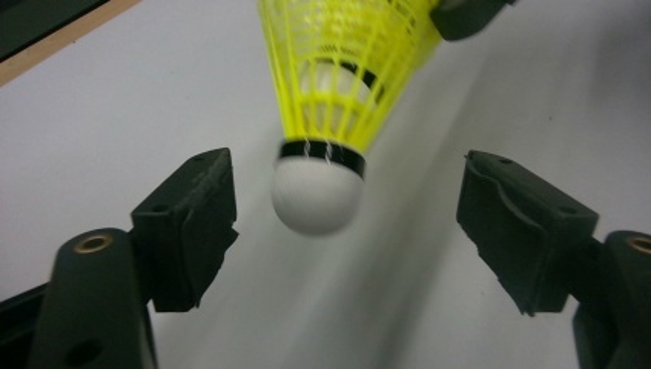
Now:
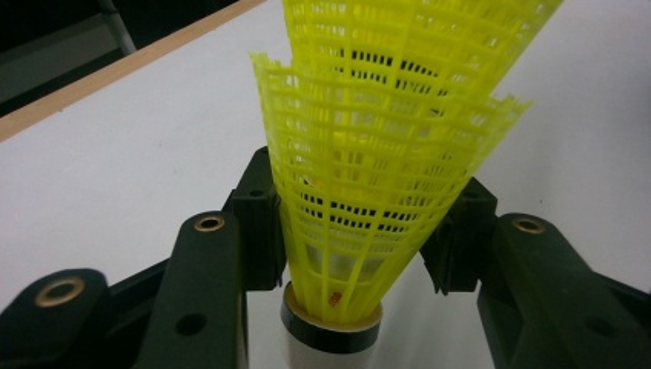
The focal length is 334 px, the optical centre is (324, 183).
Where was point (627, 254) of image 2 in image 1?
[630, 166]
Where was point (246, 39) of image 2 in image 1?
out of view
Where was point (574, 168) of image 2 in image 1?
[591, 86]
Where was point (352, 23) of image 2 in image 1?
out of view
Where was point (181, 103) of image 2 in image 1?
[191, 31]
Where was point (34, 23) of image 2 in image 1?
out of view
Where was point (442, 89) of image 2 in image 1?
out of view
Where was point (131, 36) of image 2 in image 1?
out of view
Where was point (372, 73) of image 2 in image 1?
out of view
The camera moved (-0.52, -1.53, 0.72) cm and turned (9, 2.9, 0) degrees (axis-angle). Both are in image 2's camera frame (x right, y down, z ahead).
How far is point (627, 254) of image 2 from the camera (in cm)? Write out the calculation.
Same point in image 1: (630, 166)
Lens distortion: small
With the camera's turn undone = (630, 166) rotated by (-9, -2.9, 0) degrees = (601, 218)
Parallax in y = 218 - 254 = -36 px
Pixels from centre = 218 - 183 = 35 px
Depth = (focal length × move down - pixels from centre × move ahead) / parallax = (334 × (-1.53) - 35 × 0.72) / (-36) = (-511.02 - 25.2) / (-36) = -536.22 / (-36) = 14.9 cm
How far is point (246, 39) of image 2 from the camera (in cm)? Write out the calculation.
Same point in image 1: out of view, so can't triangulate
Depth by eye ≈ 37.6 cm
